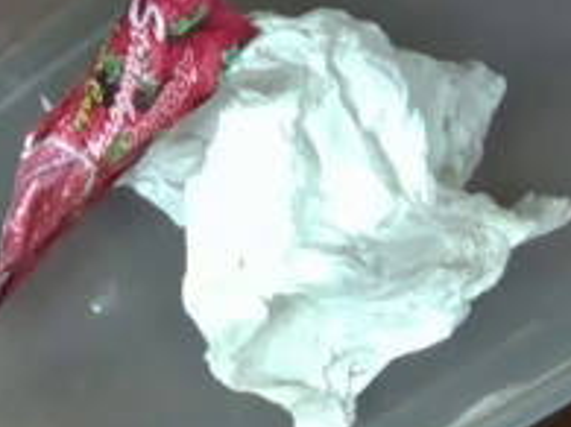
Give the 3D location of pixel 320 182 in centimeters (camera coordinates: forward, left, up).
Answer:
(28.4, -0.9, 0.9)

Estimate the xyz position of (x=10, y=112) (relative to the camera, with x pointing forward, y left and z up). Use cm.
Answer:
(33.6, 10.0, 3.7)

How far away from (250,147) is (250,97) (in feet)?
0.05

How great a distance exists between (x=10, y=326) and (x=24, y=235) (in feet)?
0.12

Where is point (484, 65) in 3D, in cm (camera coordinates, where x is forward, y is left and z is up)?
(31.5, -6.0, 4.6)

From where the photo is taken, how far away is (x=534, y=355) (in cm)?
30.8

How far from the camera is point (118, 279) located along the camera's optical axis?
323 mm

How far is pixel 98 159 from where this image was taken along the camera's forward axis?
0.30 m

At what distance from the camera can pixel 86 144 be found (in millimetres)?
304

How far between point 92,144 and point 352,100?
0.276 ft

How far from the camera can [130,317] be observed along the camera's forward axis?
12.60 inches

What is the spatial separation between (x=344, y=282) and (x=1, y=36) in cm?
14.4

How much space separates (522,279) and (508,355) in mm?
25

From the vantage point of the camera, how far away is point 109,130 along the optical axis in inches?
11.92

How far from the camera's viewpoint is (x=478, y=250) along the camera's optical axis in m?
0.29

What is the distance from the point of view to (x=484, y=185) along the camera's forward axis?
32.3 centimetres

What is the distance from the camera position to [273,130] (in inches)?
10.94

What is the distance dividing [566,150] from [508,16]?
49mm
